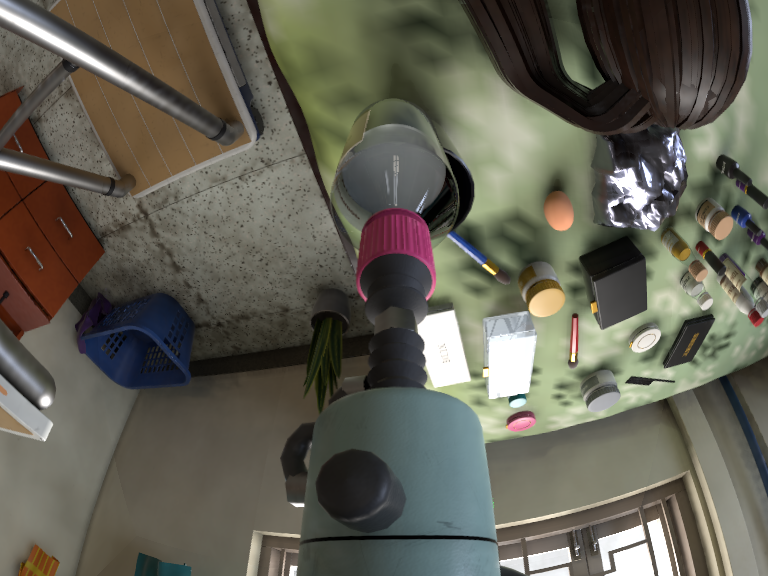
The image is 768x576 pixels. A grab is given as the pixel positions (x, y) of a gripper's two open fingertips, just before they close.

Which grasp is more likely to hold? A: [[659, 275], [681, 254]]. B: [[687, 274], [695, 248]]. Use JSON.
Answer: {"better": "B", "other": "misses"}

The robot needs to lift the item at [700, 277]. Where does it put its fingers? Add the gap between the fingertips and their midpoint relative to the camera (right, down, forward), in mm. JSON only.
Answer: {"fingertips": [[681, 272], [700, 251]], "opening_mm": 45, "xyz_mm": [450, -38, 404]}

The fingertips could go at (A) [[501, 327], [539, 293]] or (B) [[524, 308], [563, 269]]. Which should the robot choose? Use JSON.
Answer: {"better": "B", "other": "finger_hits_object"}

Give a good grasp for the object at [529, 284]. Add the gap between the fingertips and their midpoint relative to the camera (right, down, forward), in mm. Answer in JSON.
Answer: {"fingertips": [[516, 299], [564, 276]], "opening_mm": 79, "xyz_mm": [228, 0, 501]}

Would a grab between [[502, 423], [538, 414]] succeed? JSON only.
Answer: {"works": true}

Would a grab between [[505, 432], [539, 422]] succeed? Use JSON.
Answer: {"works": false, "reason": "misses"}

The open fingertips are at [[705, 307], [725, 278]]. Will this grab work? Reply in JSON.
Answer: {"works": false, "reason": "misses"}

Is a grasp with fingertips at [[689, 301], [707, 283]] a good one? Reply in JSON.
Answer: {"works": true}

